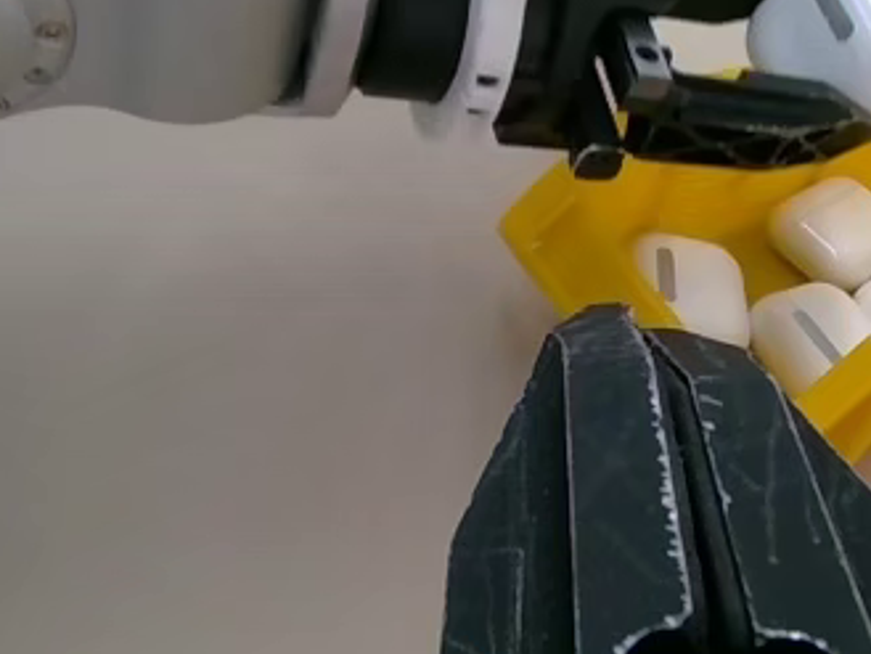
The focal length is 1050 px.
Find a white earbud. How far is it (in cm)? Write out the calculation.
Location: (694, 276)
Edges: (661, 234), (747, 338)
Span in pixels = √((747 - 661)² + (338 - 234)²) = 135 px
Actual span ≈ 4.3 cm
Depth = focal length × actual span / span in pixels = 1050 × 4.3 / 135 = 33.4 cm
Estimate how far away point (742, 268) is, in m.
0.36
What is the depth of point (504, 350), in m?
0.32
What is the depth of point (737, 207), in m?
0.36
